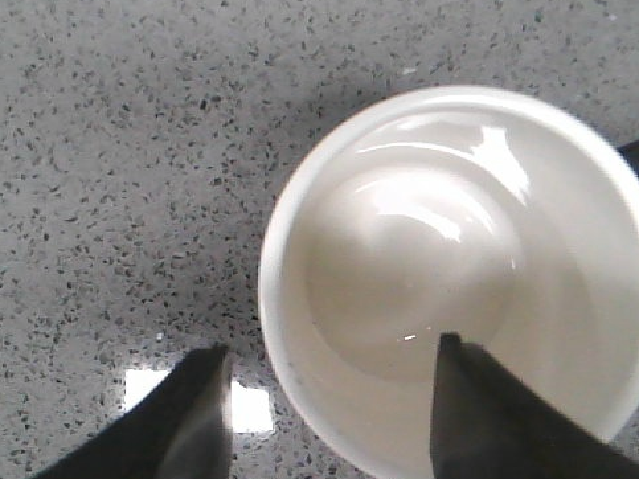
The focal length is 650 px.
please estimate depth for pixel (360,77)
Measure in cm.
23.8 cm
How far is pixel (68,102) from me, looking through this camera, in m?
0.235 m
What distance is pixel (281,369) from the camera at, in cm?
14.7 cm
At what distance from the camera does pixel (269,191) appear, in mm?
235 mm
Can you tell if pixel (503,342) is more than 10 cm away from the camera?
yes
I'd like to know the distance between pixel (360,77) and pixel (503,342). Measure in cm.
10.7 cm
